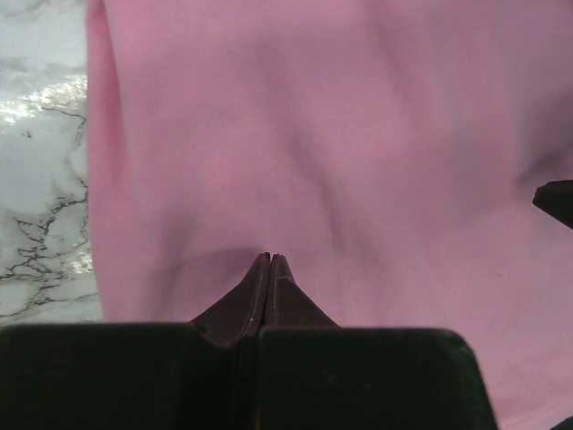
Prompt: For pixel x=321, y=229 and pixel x=400, y=325, whose distance to the camera is larger?
Options: pixel x=400, y=325 | pixel x=321, y=229
Response: pixel x=400, y=325

Prompt: For pixel x=539, y=396 and pixel x=266, y=64, whose distance to the camera is larger?
Options: pixel x=266, y=64 | pixel x=539, y=396
Response: pixel x=539, y=396

Prompt: For pixel x=550, y=148 and pixel x=528, y=338, whose distance to the camera is larger?
Options: pixel x=528, y=338 | pixel x=550, y=148
Response: pixel x=528, y=338

Prompt: Could you check if pixel x=228, y=23 is closer to the camera than 30 centimeters?
Options: No | Yes
Response: Yes

Prompt: Pixel x=539, y=396 is how far from pixel x=400, y=325?
Options: 3.8 centimeters | 6.9 centimeters | 12.5 centimeters
Response: 12.5 centimeters

